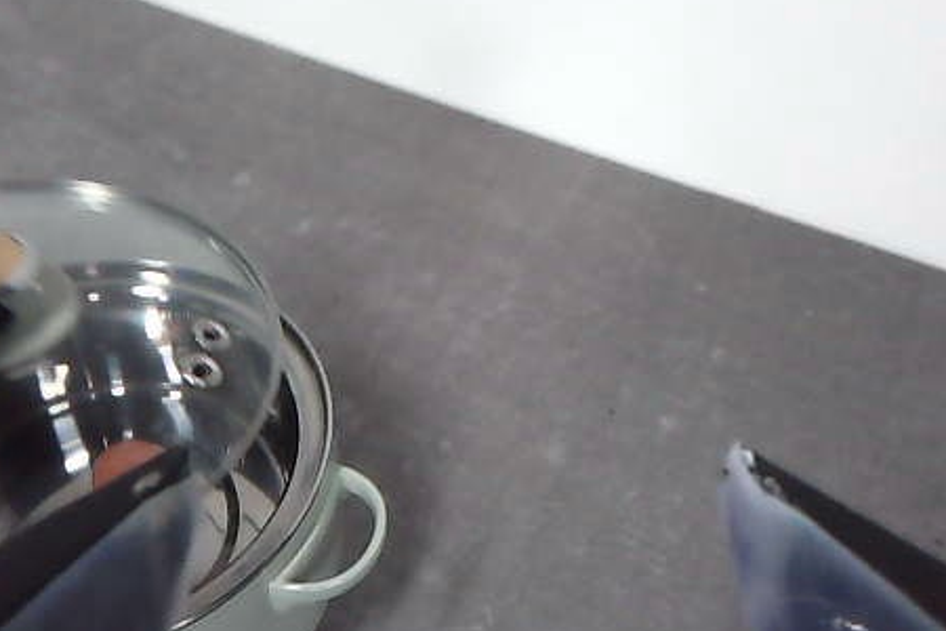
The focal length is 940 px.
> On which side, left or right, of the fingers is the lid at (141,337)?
From what I can see, left.
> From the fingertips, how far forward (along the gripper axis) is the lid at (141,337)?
The lid at (141,337): 14.0 in.
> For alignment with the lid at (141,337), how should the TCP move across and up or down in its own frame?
It's 6.9 in to the left and 5.5 in down.
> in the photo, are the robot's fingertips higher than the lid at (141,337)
No.
